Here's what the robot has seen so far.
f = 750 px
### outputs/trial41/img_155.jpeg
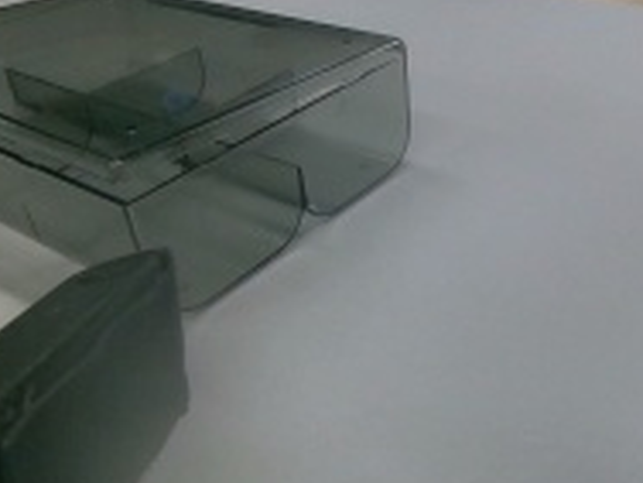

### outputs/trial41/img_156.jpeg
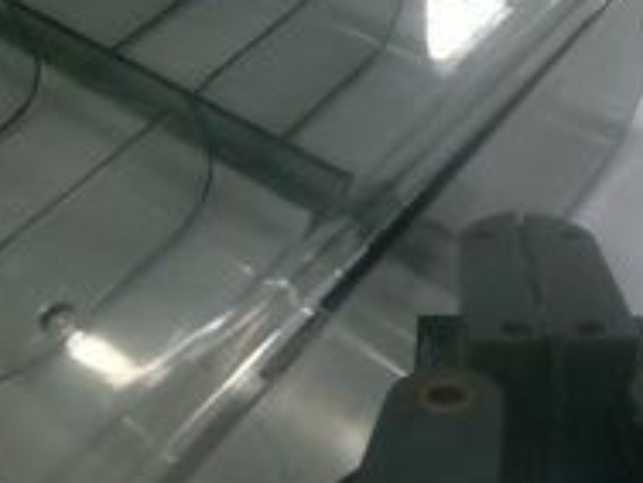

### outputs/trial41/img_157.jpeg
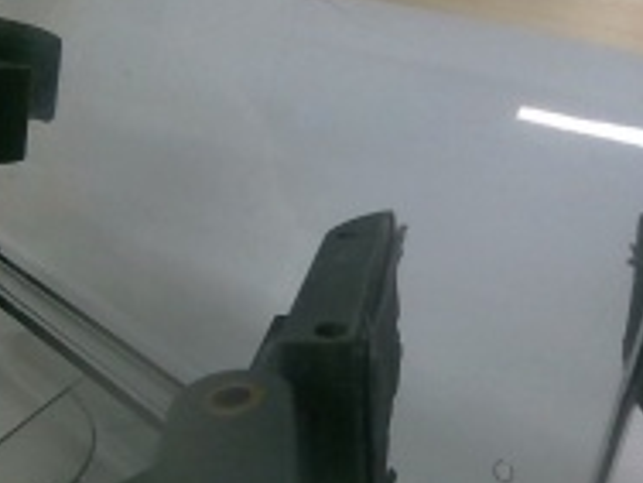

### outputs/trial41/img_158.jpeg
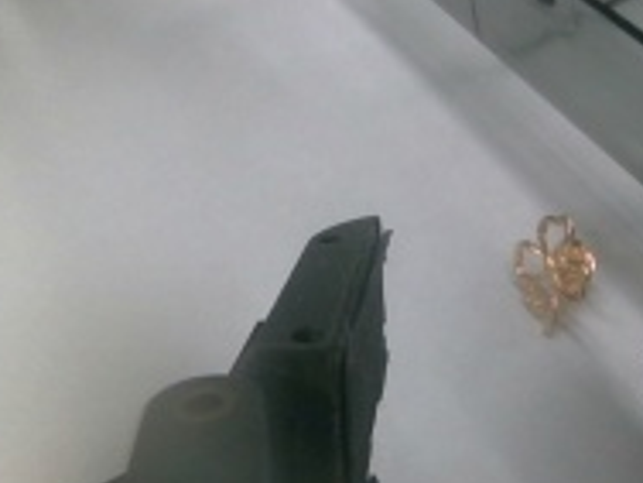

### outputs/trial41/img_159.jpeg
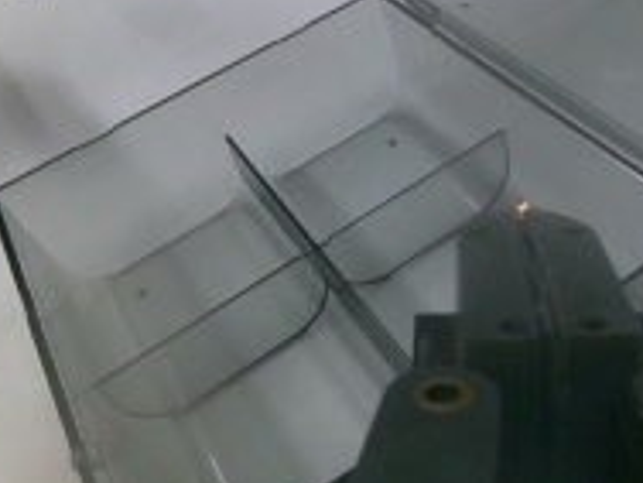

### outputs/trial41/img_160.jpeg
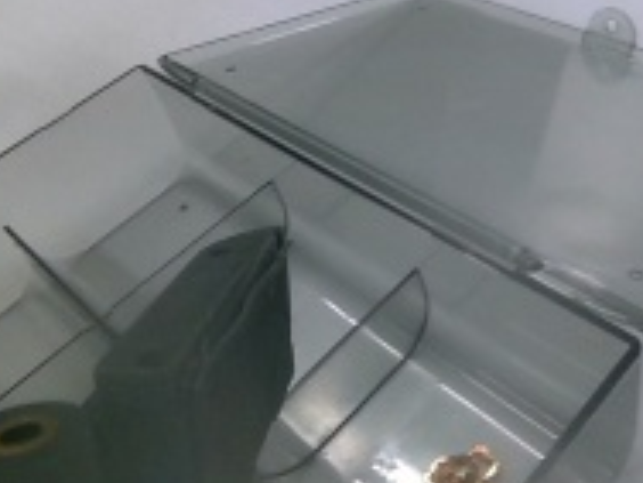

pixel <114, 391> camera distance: 7.0 cm
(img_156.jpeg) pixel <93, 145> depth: 16.8 cm
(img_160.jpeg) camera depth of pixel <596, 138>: 22.5 cm
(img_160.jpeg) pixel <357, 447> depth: 18.0 cm
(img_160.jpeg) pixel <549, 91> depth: 24.7 cm
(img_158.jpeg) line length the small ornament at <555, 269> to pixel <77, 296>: 10.2 cm
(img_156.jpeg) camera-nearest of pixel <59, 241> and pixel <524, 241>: pixel <524, 241>
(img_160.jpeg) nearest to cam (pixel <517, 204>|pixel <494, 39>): pixel <517, 204>
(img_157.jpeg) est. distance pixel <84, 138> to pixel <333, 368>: 15.2 cm
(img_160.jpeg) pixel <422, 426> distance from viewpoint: 17.9 cm
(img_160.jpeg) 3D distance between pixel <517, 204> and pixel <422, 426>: 7.7 cm
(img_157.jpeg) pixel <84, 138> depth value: 20.2 cm
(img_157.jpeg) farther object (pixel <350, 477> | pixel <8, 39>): pixel <8, 39>
